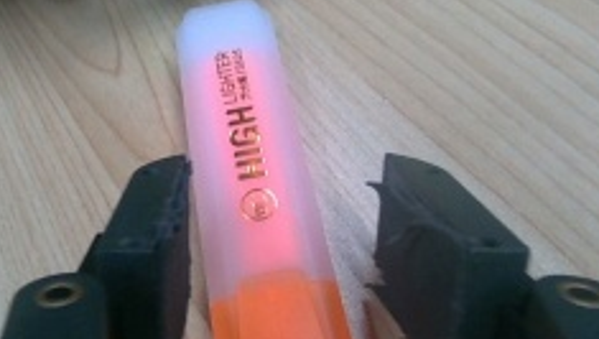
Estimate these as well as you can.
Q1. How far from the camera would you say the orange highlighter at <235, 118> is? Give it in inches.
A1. 4.8

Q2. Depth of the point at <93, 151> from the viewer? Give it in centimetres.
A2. 13.6

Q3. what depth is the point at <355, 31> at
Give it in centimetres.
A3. 15.5

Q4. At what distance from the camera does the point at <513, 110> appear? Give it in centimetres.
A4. 13.7

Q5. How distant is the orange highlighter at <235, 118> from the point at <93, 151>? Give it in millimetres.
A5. 42

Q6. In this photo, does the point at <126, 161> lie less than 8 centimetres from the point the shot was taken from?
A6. No

